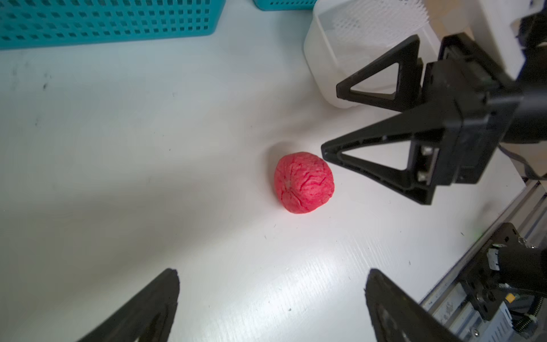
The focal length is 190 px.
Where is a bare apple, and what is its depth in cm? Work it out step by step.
Pixel: (304, 182)
Edge pixels: (274, 189), (333, 175)
Size in pixels = √((333 − 274)² + (189 − 175)²) = 61 px
Actual size ≈ 7.4 cm
Distance = focal length × actual size / size in pixels = 190 × 7.4 / 61 = 23.0 cm
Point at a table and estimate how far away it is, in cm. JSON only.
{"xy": [148, 148], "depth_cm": 22.3}
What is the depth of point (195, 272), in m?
0.206
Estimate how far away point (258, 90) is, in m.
0.289
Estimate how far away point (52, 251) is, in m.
0.177
